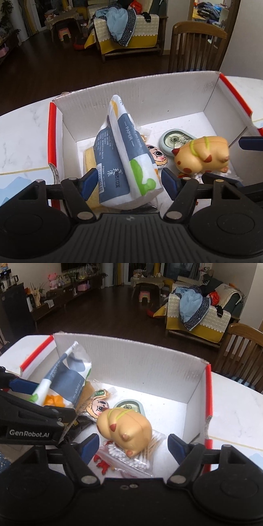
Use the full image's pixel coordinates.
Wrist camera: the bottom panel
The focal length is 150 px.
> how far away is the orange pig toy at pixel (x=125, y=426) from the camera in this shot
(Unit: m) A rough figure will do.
I'd say 0.14m.
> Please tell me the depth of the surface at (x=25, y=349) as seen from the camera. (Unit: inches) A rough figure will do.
Around 16in.
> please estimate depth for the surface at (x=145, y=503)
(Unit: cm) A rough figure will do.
Maybe 4cm.
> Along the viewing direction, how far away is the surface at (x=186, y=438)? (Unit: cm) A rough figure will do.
Its depth is about 22cm.
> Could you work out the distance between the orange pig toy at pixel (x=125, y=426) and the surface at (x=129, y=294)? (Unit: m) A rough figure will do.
I'd say 3.70m.
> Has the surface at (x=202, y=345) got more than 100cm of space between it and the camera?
yes
